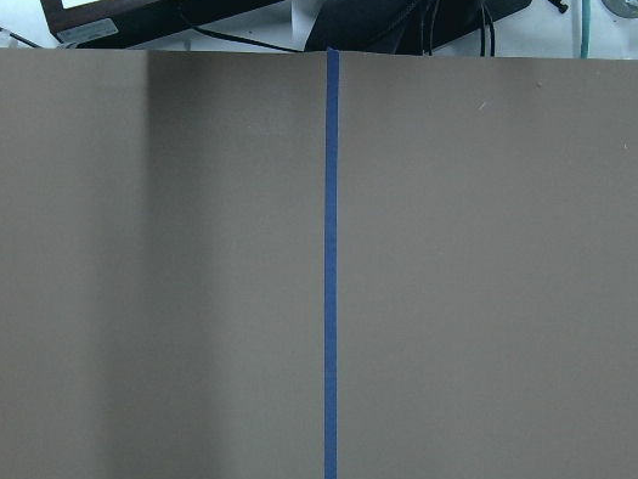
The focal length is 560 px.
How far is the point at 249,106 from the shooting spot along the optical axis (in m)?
0.47

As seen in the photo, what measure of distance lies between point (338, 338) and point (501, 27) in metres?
0.38

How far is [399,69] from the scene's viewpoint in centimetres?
47.8

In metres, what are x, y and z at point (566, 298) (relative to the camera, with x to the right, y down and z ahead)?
(0.210, 0.050, 0.472)

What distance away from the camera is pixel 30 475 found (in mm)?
444

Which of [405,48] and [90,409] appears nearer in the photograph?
[90,409]

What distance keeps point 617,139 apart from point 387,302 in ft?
0.81

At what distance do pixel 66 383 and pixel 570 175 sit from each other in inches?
17.75

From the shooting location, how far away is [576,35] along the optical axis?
59.4cm

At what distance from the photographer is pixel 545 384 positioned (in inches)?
18.37

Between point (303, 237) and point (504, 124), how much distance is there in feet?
0.65

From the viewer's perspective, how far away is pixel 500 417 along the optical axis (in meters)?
0.46

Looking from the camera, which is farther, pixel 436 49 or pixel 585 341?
pixel 436 49

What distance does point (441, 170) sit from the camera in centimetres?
47.5

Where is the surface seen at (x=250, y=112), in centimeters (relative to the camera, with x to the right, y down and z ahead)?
(-5.7, -10.7, 47.1)

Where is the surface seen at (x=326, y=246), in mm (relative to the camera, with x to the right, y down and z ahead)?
(6, 6, 466)

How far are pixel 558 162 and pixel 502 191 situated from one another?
2.21 inches

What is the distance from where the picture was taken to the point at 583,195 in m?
0.48

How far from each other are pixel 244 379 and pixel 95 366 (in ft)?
0.39

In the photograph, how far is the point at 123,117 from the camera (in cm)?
46.6
